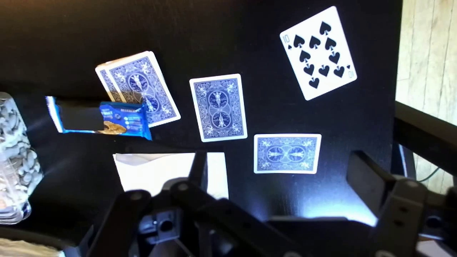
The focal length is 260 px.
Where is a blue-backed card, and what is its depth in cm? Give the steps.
Pixel: (286, 152)
Endpoints: (254, 153), (319, 153)
Size in the image = 319 − 254 = 65 px
True size ≈ 9.0 cm
Depth = focal length × true size ÷ size in the image = 260 × 9.0 ÷ 65 = 36.0 cm
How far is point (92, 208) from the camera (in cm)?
44.4
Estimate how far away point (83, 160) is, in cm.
39.9
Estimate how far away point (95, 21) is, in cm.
30.5
